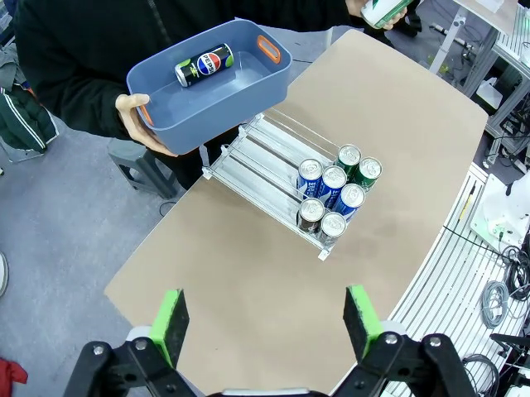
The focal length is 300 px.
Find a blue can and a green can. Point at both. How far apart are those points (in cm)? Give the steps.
Blue can: at (350, 200), depth ≈ 58.6 cm
Green can: at (367, 174), depth ≈ 60.3 cm
Difference across the image ≈ 7.0 cm
Depth difference = 60.3 - 58.6 = 1.7 cm
Total distance = √(difference across the image² + depth difference²) = √(7.0² + 1.7²) = 7.2 cm
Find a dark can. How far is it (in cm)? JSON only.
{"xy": [197, 68], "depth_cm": 54.0}
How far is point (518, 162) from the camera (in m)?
1.654
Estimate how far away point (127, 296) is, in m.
0.679
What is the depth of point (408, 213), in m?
0.714
